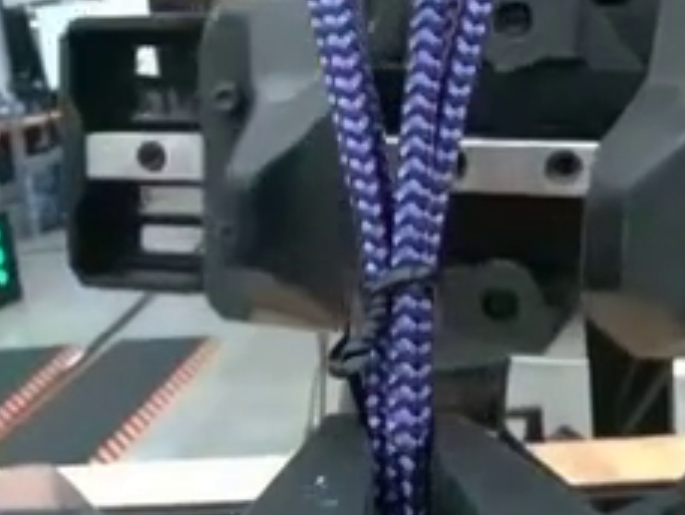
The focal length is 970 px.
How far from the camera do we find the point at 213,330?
3.972 metres

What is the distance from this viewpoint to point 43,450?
2928mm

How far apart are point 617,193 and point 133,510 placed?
566 mm

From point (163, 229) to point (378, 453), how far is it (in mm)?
124

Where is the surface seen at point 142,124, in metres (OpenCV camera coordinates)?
(-0.043, -0.028, 0.208)

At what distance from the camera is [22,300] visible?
482.0cm

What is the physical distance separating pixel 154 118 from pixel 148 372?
342.9 cm

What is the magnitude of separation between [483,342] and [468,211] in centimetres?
2.6

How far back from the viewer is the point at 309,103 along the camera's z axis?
157 mm

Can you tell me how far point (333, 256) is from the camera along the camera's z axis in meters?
0.140

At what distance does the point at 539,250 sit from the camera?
0.186m

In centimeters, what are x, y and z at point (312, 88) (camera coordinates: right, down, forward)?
(-0.5, -2.8, 16.5)

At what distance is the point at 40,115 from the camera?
568.0 centimetres

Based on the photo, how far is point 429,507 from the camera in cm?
9.4

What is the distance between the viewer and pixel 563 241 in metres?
0.184

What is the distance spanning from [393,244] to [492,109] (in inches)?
3.42

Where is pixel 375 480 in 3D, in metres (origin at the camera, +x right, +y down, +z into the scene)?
(0.003, 0.022, 0.094)
